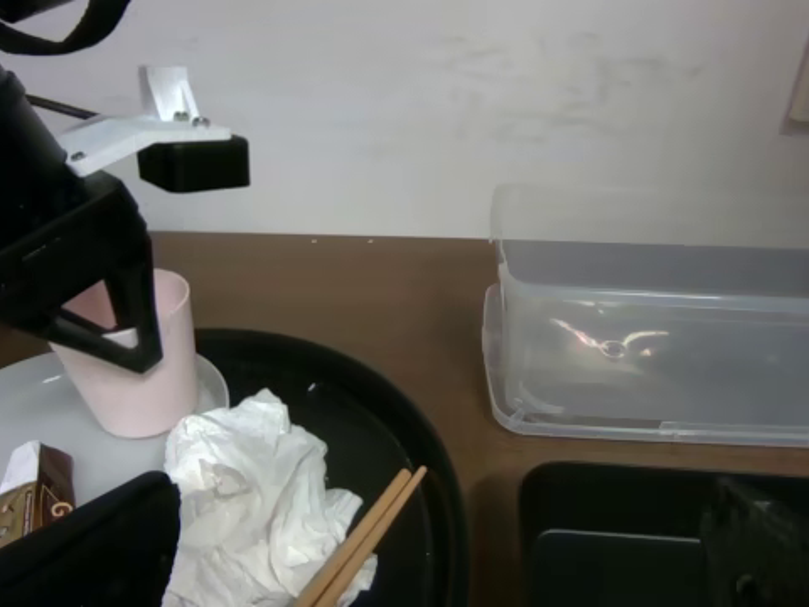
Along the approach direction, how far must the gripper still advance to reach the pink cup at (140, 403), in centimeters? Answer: 19.0
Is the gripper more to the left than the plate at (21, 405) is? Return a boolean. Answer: False
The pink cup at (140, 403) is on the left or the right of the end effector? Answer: left
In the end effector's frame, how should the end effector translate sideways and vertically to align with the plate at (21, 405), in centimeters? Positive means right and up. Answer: (-27.2, -13.6)
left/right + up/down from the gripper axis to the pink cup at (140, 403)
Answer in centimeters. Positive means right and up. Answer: (-17.3, -11.4)
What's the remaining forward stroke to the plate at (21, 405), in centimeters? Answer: 21.8
